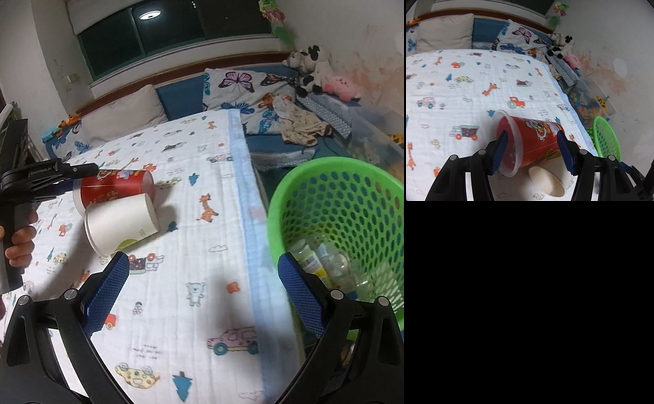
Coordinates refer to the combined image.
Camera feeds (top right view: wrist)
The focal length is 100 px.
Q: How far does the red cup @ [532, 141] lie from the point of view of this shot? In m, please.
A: 0.115
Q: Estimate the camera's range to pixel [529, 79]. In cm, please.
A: 33.7
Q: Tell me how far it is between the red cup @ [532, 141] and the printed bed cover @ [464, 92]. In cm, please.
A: 18.5
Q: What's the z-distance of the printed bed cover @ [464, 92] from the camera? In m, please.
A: 0.200
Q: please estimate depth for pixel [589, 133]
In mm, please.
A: 316
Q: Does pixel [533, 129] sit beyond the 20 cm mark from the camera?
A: no
